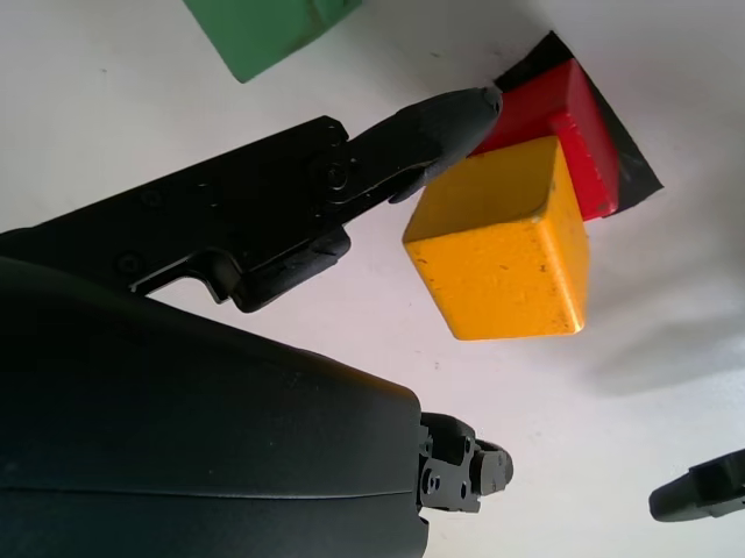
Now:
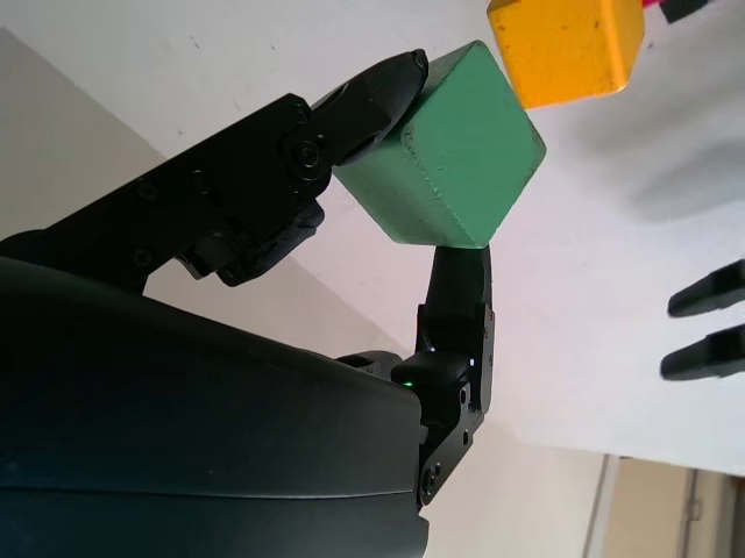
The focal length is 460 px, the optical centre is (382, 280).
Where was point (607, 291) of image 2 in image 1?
[563, 461]
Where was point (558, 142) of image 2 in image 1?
hidden
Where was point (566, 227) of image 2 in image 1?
[512, 399]
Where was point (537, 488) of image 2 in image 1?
out of view
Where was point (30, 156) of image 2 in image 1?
out of view
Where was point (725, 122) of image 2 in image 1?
[672, 308]
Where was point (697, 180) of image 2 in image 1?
[649, 360]
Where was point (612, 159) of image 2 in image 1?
[556, 338]
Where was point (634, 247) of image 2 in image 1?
[589, 420]
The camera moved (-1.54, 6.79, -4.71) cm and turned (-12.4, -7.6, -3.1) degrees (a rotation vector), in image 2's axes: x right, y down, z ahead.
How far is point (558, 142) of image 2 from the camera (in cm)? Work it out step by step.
Same point in image 1: hidden, so can't triangulate
Depth by eye ≈ 32.9 cm
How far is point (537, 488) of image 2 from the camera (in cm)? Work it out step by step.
Same point in image 1: out of view, so can't triangulate
Depth by eye ≈ 76.0 cm
